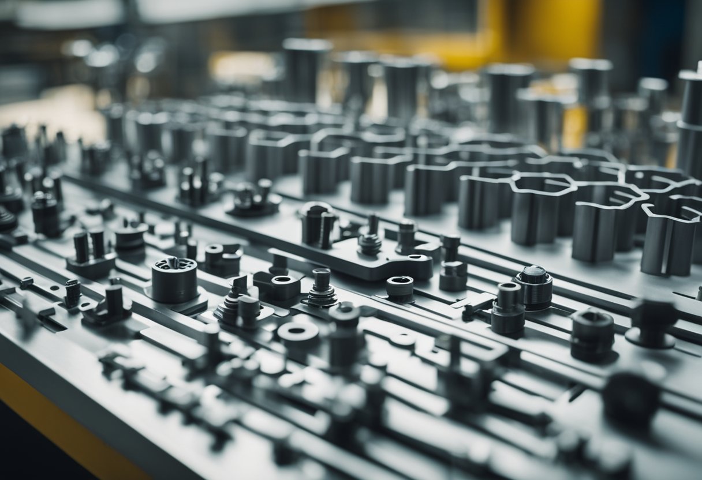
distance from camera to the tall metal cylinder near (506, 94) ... 89 centimeters
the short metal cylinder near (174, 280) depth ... 60 centimeters
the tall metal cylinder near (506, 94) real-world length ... 6 centimeters
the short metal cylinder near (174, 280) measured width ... 3 centimeters
